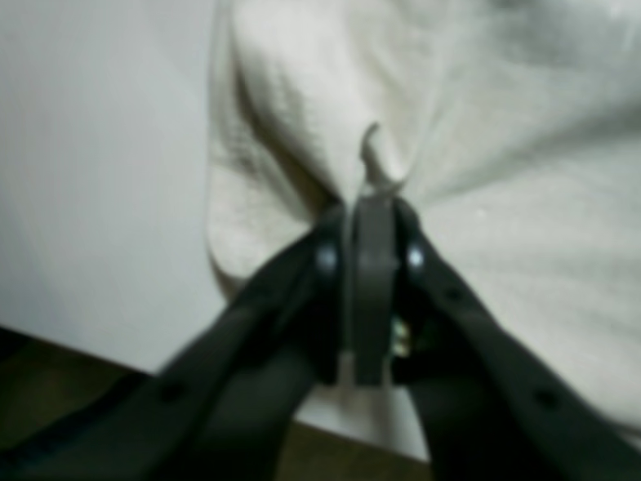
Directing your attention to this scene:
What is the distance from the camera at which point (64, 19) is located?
4.73 inches

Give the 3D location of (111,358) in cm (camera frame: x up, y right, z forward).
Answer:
(-3.5, -6.1, 13.6)

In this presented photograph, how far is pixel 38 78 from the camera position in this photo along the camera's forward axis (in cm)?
12.5

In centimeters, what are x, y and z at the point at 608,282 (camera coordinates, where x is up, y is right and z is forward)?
(-1.0, 6.9, 10.1)

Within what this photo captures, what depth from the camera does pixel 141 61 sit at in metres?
0.117

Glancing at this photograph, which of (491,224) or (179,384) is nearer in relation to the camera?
(179,384)

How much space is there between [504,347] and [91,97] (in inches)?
4.61

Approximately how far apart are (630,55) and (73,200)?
143 millimetres

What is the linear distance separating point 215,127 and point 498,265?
0.079 meters

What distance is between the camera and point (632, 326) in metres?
0.101

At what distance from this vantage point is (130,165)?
123 mm

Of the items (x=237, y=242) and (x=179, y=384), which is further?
(x=237, y=242)

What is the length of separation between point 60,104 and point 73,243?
0.123 ft

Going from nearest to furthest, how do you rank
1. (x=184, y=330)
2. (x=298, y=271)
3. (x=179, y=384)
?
(x=179, y=384)
(x=298, y=271)
(x=184, y=330)

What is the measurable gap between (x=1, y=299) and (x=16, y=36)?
75 mm

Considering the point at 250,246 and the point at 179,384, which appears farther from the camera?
the point at 250,246

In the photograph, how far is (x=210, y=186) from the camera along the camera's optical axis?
11.7cm

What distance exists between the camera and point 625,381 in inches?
4.01

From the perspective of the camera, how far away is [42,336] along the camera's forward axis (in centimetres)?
14.0

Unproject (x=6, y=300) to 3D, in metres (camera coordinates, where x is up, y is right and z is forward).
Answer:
(-0.018, -0.094, 0.140)

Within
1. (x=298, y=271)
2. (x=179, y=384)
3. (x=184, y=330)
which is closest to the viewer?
(x=179, y=384)

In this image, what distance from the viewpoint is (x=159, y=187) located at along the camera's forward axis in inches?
4.81

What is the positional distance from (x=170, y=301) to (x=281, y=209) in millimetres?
43
